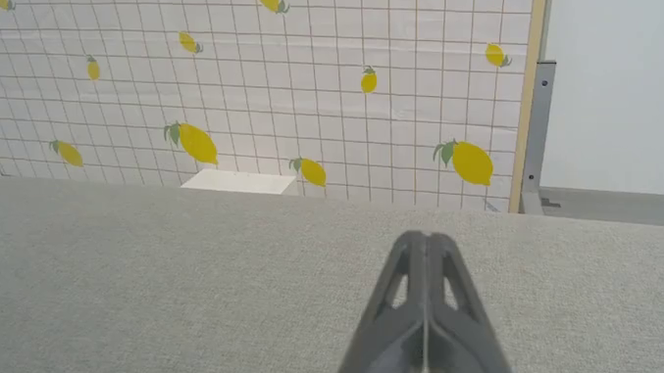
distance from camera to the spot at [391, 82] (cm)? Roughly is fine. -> 90 cm
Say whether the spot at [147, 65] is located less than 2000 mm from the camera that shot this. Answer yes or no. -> yes
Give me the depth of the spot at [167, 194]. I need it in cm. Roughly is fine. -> 52 cm
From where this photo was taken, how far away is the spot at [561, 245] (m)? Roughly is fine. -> 0.38 m
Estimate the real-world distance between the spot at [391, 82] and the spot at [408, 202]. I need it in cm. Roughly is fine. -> 25 cm
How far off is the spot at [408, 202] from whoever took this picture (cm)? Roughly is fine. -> 99 cm
